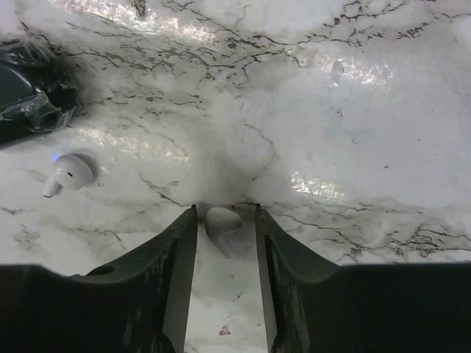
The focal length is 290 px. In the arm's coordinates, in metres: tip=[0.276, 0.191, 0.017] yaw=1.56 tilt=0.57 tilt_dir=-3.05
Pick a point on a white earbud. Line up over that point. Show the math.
White earbud: at (71, 173)
Going straight down, the gripper lands at: (225, 216)
Gap right in the picture ~ -0.072 m
Gap up in the picture ~ 0.026 m
Picture right, in the arm's axes = (cos(yaw), sin(yaw)) = (cos(1.56), sin(1.56)) = (0.011, 1.000)
Picture up, in the arm's axes = (-sin(yaw), cos(yaw)) = (-1.000, 0.011)
Move = gap right * picture right + gap up * picture up = -0.072 * (0.011, 1.000) + 0.026 * (-1.000, 0.011) = (-0.027, -0.072) m
Goal = tip + move = (0.276, 0.191) + (-0.027, -0.072) = (0.249, 0.119) m
Distance to move = sqrt((-0.027)**2 + (-0.072)**2) = 0.077 m
Lined up before moving (within 0.02 m)? 0.077 >= 0.02, so no
